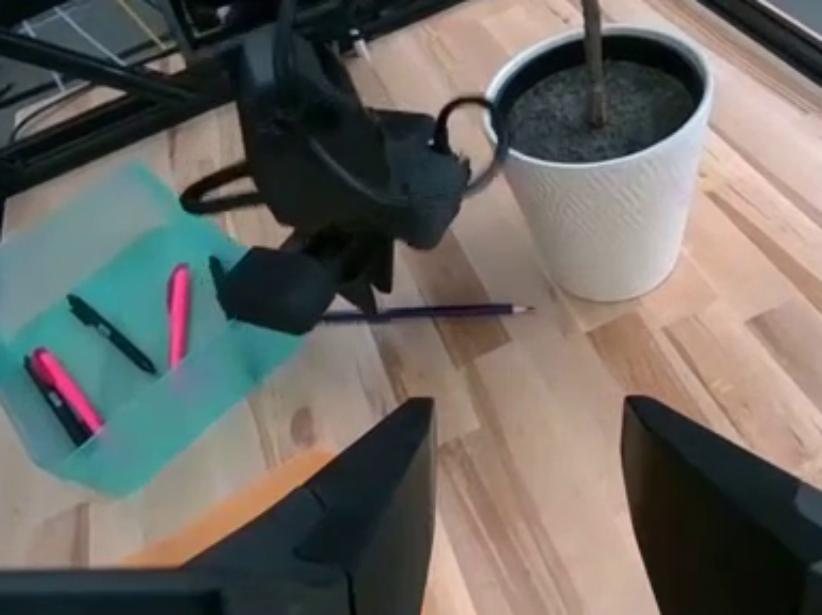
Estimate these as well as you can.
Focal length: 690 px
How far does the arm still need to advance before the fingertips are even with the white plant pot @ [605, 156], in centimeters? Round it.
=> 30
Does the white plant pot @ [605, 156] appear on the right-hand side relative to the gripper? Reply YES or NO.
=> YES
